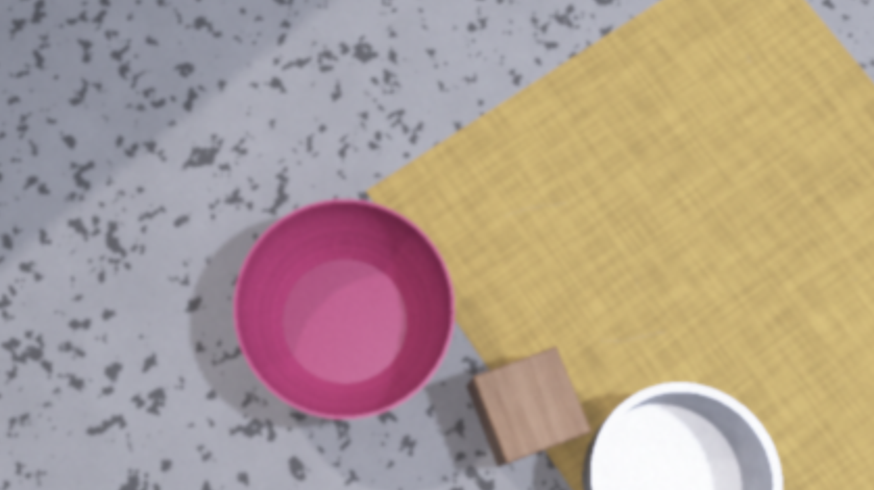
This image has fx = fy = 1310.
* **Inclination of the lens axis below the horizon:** 78°
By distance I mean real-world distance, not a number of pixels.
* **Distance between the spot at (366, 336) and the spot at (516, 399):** 10.1 cm
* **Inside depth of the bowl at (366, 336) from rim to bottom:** 5.1 cm
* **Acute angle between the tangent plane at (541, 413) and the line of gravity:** 90°
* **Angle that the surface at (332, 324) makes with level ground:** 0°
